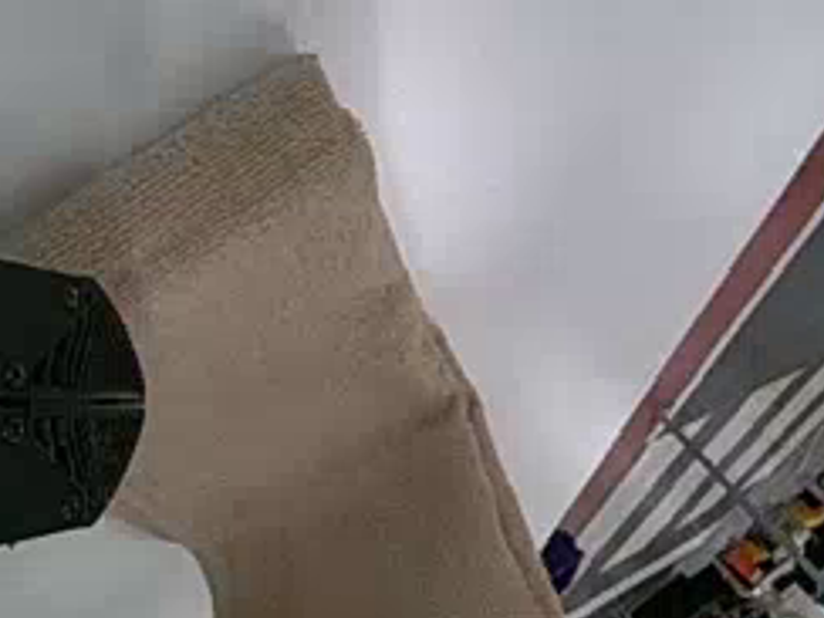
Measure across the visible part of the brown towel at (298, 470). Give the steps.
Actual size ≈ 16.3 cm
Opposite edges: (143, 526), (477, 407)
Size in the image = √((477 − 143)² + (526 − 407)²) = 355 px
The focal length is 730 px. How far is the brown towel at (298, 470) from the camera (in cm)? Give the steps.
Distance = focal length × actual size / size in the image = 730 × 16.3 / 355 = 33.5 cm
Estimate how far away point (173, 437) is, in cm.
29.5
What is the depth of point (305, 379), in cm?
30.2
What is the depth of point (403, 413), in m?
0.33
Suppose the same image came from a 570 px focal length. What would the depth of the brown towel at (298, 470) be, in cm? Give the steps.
Distance = focal length × actual size / size in the image = 570 × 16.3 / 355 = 26.2 cm
